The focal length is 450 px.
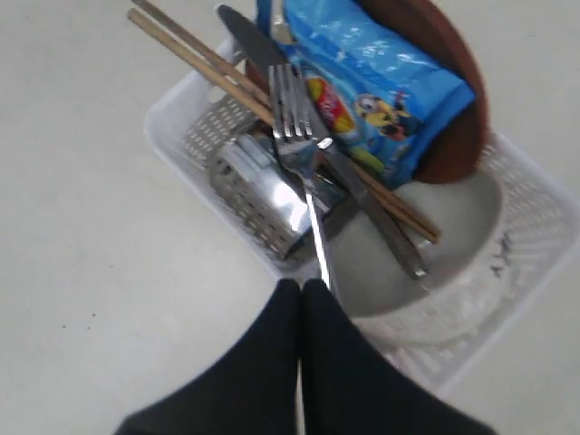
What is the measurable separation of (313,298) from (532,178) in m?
0.199

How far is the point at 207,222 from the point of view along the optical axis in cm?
34.0

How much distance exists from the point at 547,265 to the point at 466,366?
0.069 m

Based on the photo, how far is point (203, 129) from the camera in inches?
12.21

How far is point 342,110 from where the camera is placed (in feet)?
0.886

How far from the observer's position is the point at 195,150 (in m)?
0.308

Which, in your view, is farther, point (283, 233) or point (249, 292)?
point (249, 292)

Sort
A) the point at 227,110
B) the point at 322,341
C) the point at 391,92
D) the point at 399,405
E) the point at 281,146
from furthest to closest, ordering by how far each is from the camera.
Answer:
the point at 227,110
the point at 281,146
the point at 391,92
the point at 322,341
the point at 399,405

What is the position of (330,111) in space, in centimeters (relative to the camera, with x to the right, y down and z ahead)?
(2.6, -5.6, 28.3)

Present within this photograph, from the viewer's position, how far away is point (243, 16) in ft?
0.883

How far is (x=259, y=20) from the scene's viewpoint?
0.887 feet

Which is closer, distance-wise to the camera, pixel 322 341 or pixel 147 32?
pixel 322 341

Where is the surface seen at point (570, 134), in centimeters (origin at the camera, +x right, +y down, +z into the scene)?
(21.2, -4.9, 33.9)

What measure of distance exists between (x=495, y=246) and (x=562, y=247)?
1.77 inches

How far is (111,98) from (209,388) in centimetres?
34.7

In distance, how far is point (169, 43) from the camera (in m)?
0.258

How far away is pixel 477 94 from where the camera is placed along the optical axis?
216 millimetres
